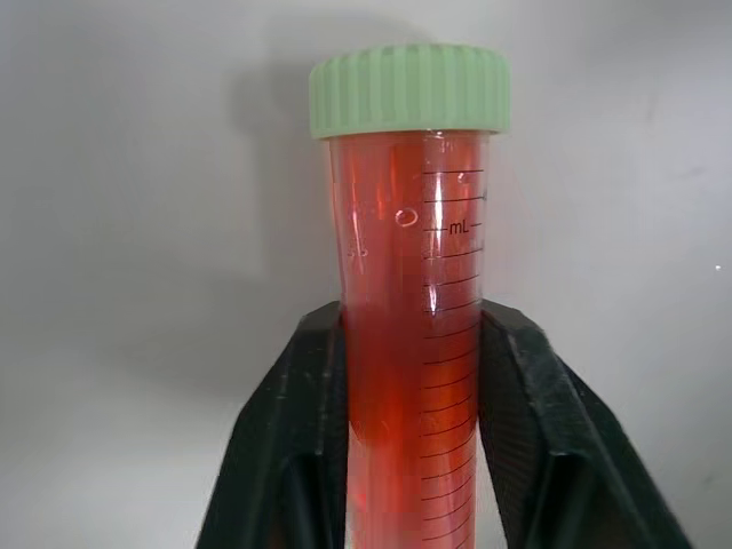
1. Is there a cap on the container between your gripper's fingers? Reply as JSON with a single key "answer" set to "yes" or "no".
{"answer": "yes"}
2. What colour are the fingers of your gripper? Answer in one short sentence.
My gripper's fingers are black.
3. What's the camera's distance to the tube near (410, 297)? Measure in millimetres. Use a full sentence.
The distance between the lens and the tube near (410, 297) is 80 mm.
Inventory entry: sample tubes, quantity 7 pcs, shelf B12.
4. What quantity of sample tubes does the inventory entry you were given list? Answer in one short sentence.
The entry lists 7 pcs of sample tubes.
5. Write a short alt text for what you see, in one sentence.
A capped, graduated tube held between two gripper fingers above a plain pale surface.
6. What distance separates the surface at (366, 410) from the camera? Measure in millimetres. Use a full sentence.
The image puts the surface at (366, 410) at a depth of 90 mm.
